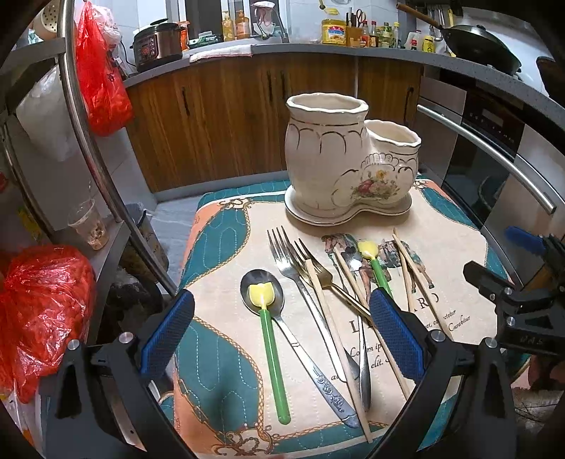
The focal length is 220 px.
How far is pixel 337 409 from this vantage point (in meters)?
0.13

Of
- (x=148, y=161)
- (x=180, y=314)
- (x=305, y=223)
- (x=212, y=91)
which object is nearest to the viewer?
(x=180, y=314)

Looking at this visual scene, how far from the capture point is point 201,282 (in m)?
0.22

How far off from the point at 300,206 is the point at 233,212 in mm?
96

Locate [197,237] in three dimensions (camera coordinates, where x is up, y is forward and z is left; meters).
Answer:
(-0.007, 0.275, 0.111)

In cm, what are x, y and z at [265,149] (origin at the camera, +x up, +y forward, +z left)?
(42.9, 107.9, 8.0)

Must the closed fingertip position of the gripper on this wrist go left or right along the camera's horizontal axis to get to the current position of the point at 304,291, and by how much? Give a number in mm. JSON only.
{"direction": "right", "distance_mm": 25}

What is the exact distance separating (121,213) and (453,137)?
0.85 m

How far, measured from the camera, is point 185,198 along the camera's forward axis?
121.7cm

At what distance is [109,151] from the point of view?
2.336ft

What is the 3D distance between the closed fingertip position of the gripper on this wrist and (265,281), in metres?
0.09

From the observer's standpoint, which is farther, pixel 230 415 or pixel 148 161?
pixel 148 161

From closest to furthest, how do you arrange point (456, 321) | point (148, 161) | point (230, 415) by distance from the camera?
1. point (230, 415)
2. point (456, 321)
3. point (148, 161)

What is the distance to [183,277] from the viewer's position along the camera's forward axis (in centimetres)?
23.2

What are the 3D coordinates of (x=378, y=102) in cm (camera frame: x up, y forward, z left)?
(54.3, 73.2, -41.5)

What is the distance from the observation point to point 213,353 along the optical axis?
0.546ft

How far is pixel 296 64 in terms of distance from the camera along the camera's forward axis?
0.78 m

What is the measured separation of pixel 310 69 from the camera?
2.618 ft

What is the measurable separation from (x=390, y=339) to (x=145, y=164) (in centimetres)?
129.3

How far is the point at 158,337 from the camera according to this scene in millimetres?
67

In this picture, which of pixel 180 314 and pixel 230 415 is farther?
pixel 230 415

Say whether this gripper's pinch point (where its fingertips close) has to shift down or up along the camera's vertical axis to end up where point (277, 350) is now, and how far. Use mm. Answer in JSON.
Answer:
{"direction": "down", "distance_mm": 69}

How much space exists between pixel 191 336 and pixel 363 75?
3.676 feet

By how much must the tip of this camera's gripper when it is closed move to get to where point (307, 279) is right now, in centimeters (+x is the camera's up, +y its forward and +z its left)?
(-1.5, 9.3, -2.9)

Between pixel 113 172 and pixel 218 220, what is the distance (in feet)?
2.86

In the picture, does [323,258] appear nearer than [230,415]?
No

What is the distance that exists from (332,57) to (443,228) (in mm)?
953
